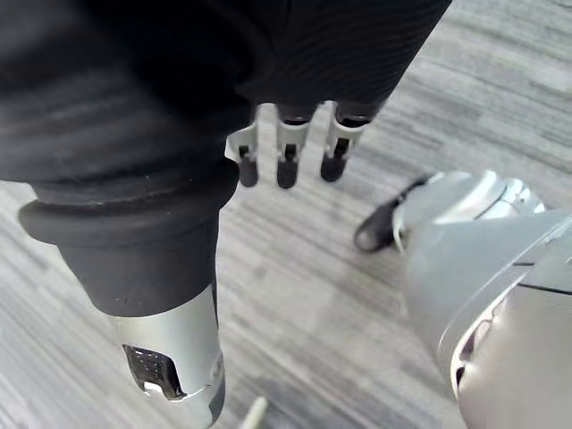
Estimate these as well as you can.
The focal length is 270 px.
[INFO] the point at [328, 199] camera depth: 23.0in
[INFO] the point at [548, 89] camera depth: 19.0in
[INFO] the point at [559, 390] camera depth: 5.0in
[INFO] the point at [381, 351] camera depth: 21.3in
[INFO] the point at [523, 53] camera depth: 19.6in
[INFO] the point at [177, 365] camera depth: 2.9in
